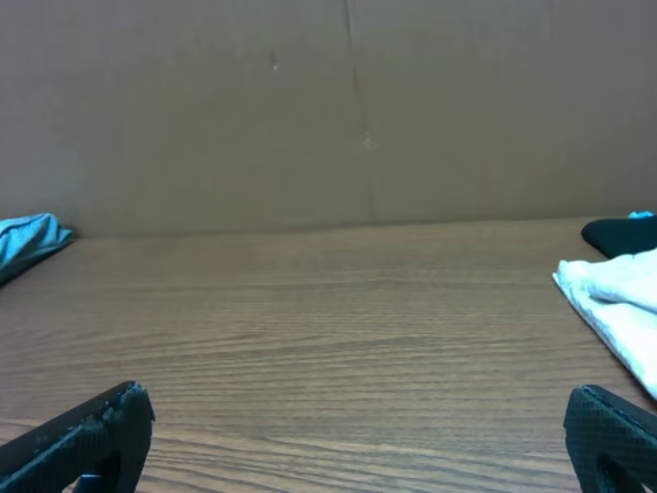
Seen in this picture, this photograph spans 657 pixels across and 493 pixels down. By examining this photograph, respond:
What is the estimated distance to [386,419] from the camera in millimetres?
324

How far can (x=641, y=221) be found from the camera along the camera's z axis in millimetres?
481

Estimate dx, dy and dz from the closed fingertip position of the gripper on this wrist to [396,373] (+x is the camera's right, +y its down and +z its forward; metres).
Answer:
(0.051, 0.071, 0.272)

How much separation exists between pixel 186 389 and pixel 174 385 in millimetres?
16

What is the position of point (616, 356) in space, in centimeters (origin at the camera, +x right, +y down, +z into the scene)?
(22.9, 8.8, 33.7)

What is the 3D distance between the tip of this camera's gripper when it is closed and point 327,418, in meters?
0.259

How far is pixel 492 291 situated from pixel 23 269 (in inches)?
26.64

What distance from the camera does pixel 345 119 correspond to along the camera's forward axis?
1.898ft

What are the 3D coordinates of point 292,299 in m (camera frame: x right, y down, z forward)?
(-0.039, 0.059, 0.499)

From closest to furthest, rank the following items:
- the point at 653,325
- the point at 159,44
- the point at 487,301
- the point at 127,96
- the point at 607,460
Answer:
the point at 607,460 < the point at 653,325 < the point at 487,301 < the point at 159,44 < the point at 127,96

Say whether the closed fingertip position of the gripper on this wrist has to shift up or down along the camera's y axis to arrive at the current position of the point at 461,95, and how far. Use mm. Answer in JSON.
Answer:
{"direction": "up", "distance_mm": 220}

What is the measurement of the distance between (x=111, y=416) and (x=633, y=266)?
0.451m

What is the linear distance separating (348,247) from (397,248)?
0.068m

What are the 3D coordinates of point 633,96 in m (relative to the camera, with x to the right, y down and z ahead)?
(0.357, -0.176, 0.494)

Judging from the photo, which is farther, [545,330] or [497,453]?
[545,330]

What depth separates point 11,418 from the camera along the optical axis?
1.299 ft

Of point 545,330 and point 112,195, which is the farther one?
point 112,195

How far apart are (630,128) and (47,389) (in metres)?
0.688

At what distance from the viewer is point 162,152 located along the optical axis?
2.176 feet

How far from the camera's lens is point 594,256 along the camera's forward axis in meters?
0.474

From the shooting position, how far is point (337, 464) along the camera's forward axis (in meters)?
0.297

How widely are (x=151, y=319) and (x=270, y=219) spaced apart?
23.9 centimetres

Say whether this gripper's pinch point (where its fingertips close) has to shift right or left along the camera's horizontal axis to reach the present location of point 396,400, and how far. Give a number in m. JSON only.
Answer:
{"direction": "right", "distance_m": 0.046}

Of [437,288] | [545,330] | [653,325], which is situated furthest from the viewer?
[437,288]

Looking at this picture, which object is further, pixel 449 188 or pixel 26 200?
pixel 26 200

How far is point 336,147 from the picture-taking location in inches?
23.63

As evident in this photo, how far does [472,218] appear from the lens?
612 millimetres
